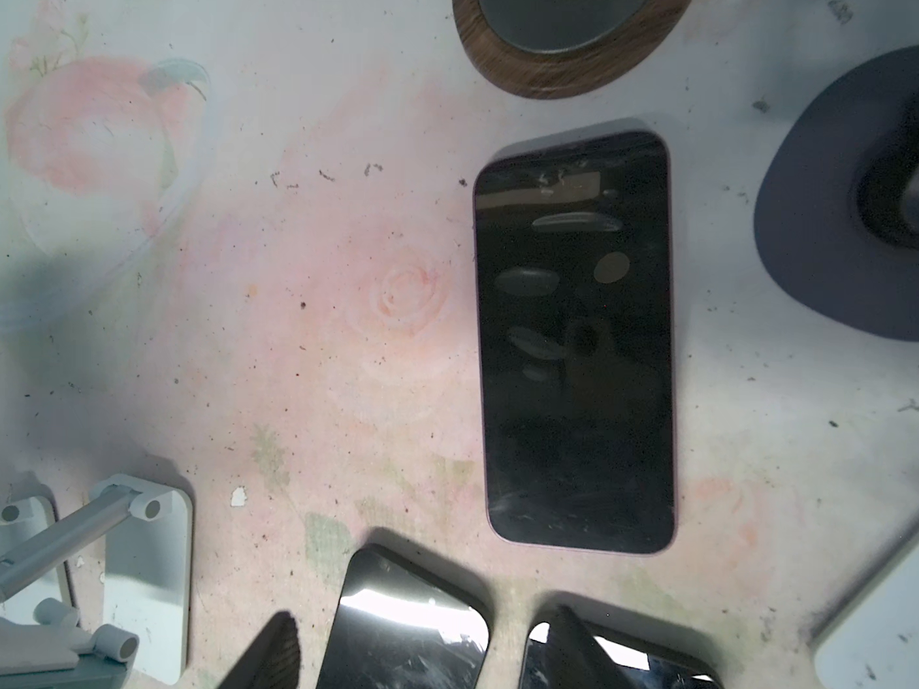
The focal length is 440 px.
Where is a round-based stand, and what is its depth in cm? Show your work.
Position in the image: (903, 284)
Endpoints: (853, 69), (916, 340)
Apparent span = sqrt((916 - 853)**2 + (340 - 69)**2) = 278 px
True span ~ 8.6 cm
Depth = focal length * true span / apparent span = 440 * 8.6 / 278 = 13.6 cm
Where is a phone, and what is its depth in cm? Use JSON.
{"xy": [572, 208], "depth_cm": 16.8}
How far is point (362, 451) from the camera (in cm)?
21.6
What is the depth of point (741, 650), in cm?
16.3
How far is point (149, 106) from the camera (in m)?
0.258
